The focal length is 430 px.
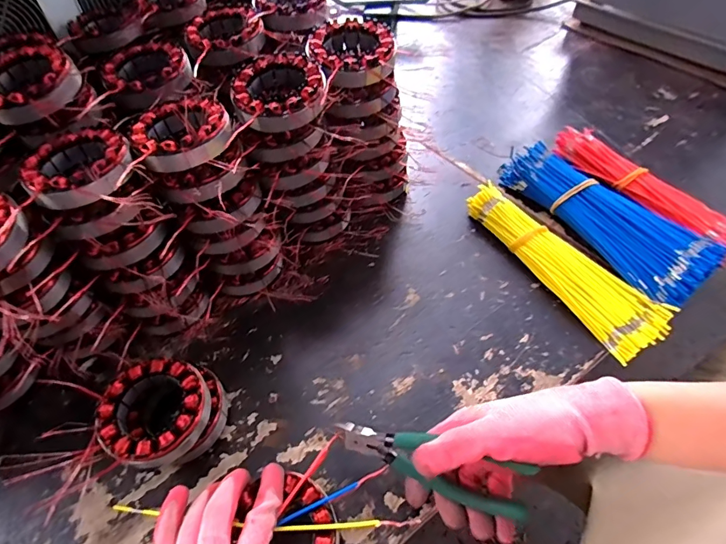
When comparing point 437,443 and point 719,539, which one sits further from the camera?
point 719,539

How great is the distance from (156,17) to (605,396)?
24.00 inches

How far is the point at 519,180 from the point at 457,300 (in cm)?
18.8

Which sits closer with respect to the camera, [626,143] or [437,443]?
[437,443]

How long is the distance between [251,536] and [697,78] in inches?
34.11

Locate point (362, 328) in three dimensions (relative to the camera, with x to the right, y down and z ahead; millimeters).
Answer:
(-2, 60, 454)

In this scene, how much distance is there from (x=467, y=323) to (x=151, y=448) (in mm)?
314

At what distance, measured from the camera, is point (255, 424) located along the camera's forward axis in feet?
1.274

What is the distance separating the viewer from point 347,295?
48.0cm

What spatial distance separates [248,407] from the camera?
0.398 meters

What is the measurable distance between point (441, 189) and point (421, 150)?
3.18 inches

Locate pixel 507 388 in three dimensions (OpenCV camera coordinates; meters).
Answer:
(0.131, 0.107, 0.404)

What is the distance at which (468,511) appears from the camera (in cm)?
31.6

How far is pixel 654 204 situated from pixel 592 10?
0.457 m

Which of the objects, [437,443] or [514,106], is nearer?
[437,443]

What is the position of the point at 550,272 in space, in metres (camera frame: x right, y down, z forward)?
(0.196, 0.001, 0.470)

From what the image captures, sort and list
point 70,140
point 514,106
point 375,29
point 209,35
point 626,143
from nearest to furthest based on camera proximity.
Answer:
point 70,140
point 375,29
point 209,35
point 626,143
point 514,106

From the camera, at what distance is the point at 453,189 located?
0.578 meters

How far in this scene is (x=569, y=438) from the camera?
0.920 ft

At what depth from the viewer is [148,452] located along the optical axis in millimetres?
316

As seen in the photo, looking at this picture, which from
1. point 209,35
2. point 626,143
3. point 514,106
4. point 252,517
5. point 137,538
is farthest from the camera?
point 514,106

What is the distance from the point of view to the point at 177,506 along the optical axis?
0.292 m

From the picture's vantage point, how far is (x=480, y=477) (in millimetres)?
338
